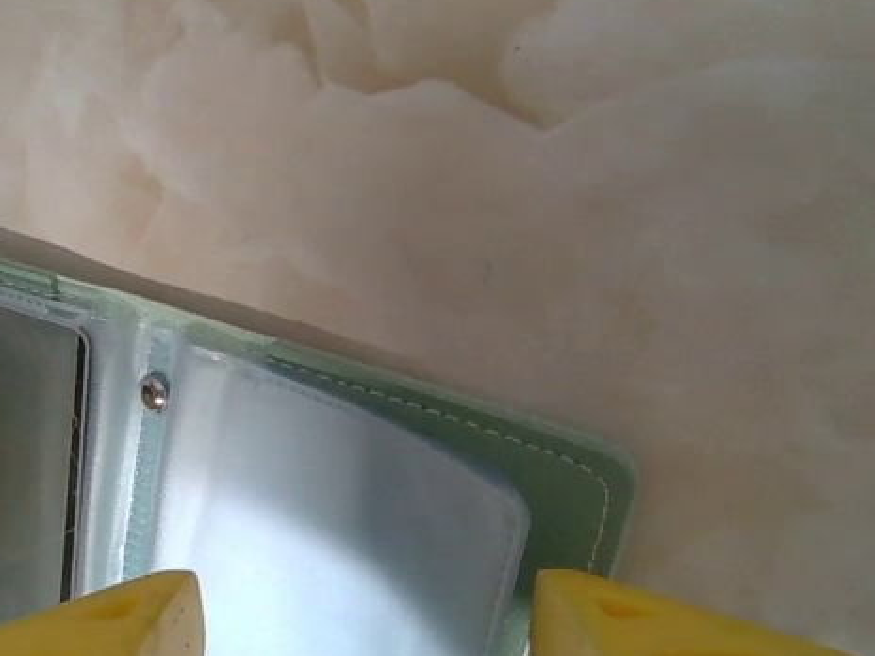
1. how do i move the hand so it points straight at the card holder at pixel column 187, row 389, left/right and up/down
2.9 cm left and 1.0 cm up
2. move needed by the fingertips to reach the green cover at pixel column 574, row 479, gripper frame
2.9 cm right, 0.8 cm up and 1.6 cm forward
3. How far must the end effector move forward until its tips are level with the card holder?
3.8 cm
